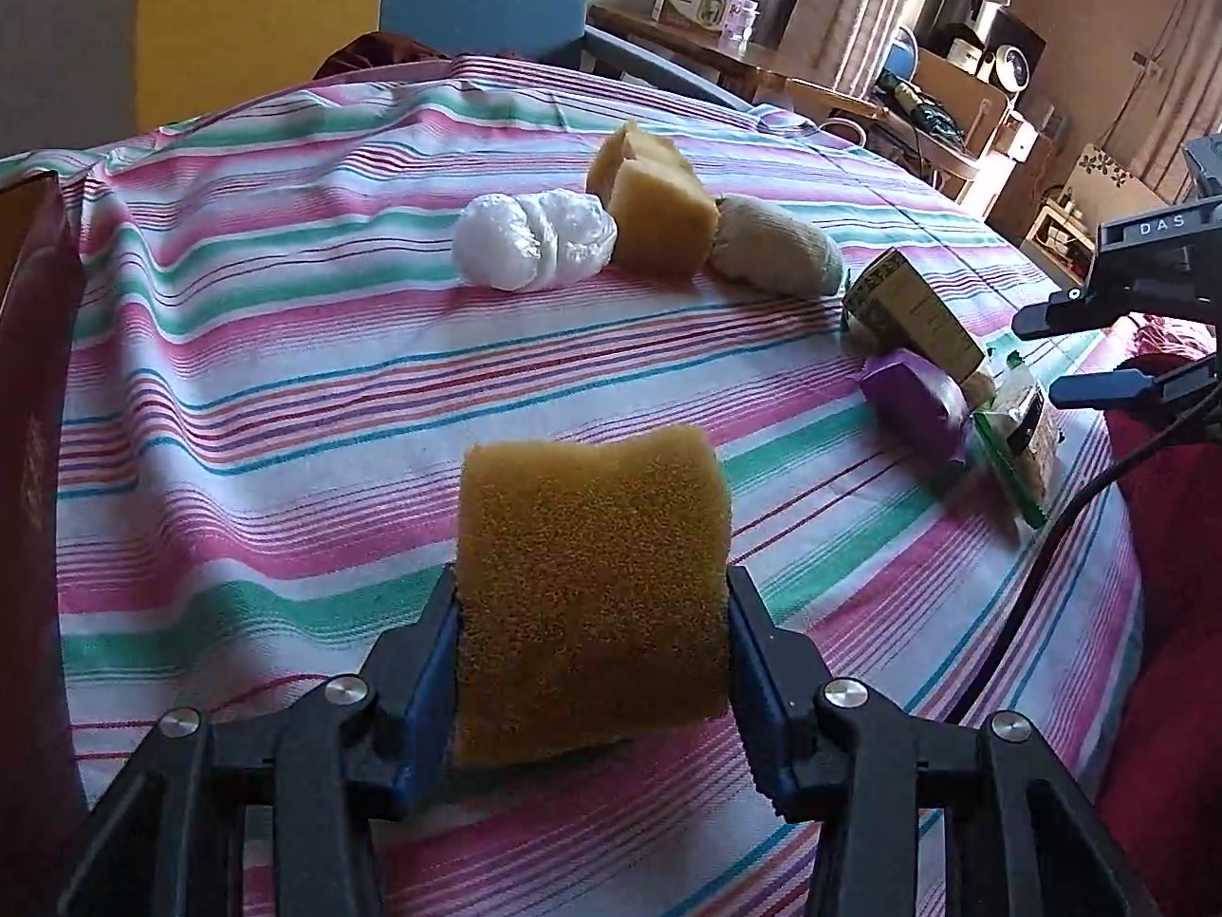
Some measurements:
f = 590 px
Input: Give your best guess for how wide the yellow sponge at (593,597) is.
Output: 5.1 centimetres
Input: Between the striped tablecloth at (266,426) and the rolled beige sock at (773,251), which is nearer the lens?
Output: the striped tablecloth
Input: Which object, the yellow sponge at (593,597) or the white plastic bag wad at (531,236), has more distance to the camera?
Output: the white plastic bag wad
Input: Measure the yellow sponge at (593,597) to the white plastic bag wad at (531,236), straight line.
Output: 15.3 centimetres
